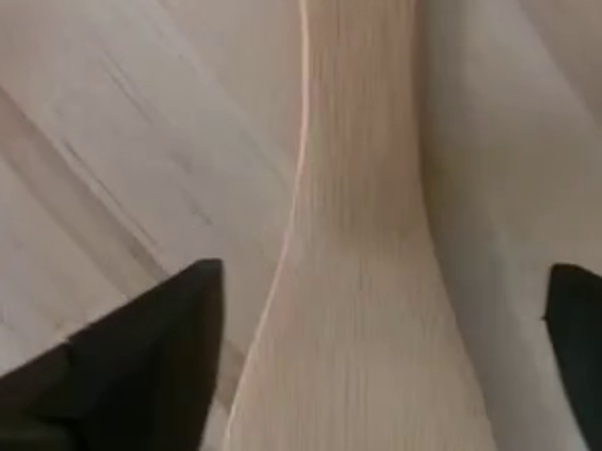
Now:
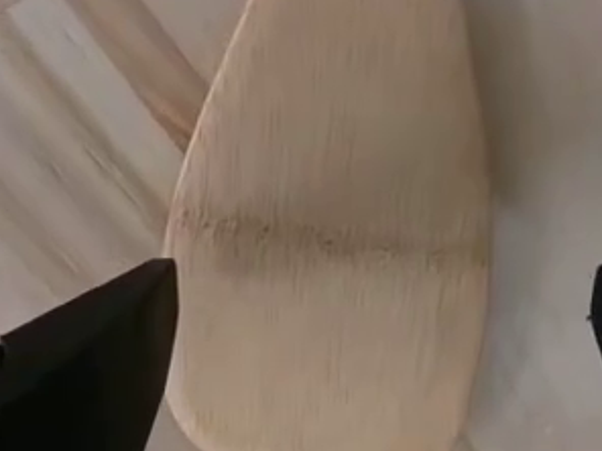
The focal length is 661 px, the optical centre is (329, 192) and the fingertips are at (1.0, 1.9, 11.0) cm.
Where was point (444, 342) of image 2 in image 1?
out of view
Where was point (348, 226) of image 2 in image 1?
out of view
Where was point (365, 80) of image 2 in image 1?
[367, 353]
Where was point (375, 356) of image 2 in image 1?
out of view
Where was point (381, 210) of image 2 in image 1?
out of view
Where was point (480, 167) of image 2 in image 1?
[482, 410]
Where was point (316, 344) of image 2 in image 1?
out of view
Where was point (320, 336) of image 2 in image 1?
out of view
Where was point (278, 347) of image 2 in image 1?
out of view
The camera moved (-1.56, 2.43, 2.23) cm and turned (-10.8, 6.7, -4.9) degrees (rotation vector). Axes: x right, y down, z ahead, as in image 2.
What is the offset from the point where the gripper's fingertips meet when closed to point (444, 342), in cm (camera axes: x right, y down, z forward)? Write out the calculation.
Same point in image 1: out of view, so can't triangulate
Depth by eye ≈ 12.5 cm
Right of the camera = (x − centre x) × depth ÷ focal length = (444 − 329) × 12.5 ÷ 661 = 2.2 cm
Down from the camera = (y − centre y) × depth ÷ focal length = (342 − 192) × 12.5 ÷ 661 = 2.8 cm
From the fingertips = (right, down, depth) − fingertips = (2.2, 2.8, 12.5) − (1.0, 1.9, 11.0) = (1.2, 0.9, 1.5) cm
Would closing now pinch that exact spot? maybe
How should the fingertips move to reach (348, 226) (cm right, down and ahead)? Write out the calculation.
Same point in image 1: out of view, so can't triangulate
Depth by eye ≈ 11.5 cm
Right of the camera = (x − centre x) × depth ÷ focal length = (348 − 329) × 11.5 ÷ 661 = 0.3 cm
Down from the camera = (y − centre y) × depth ÷ focal length = (226 − 192) × 11.5 ÷ 661 = 0.6 cm
From the fingertips = (right, down, depth) − fingertips = (0.3, 0.6, 11.5) − (1.0, 1.9, 11.0) = (-0.7, -1.3, 0.5) cm
Would closing now pinch that exact spot? maybe
